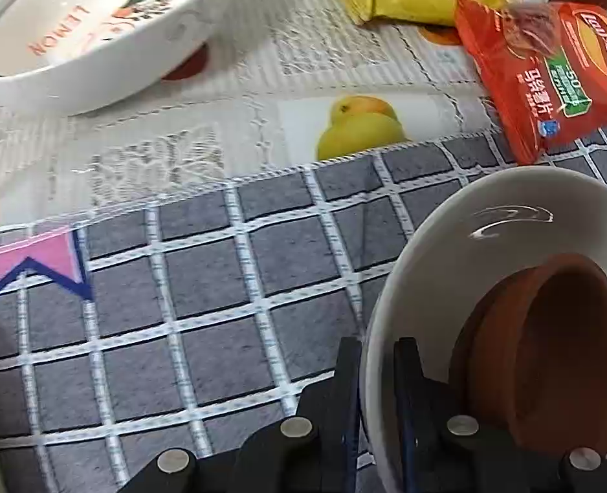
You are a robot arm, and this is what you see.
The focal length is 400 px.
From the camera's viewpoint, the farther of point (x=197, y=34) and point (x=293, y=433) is point (x=197, y=34).
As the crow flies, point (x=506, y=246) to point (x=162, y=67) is 19.6 centimeters.
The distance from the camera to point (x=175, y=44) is 18.7 centimeters.
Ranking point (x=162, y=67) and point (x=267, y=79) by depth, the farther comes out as point (x=267, y=79).
